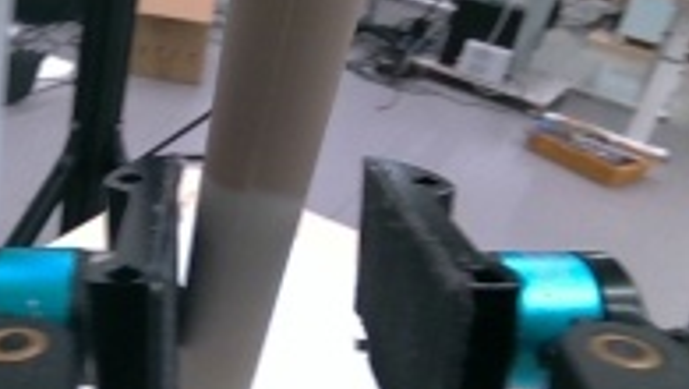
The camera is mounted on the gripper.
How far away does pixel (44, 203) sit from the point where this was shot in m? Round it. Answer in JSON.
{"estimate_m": 1.5}
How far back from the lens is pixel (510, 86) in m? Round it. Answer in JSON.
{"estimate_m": 3.7}
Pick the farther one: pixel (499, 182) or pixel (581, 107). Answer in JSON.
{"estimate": "pixel (581, 107)"}
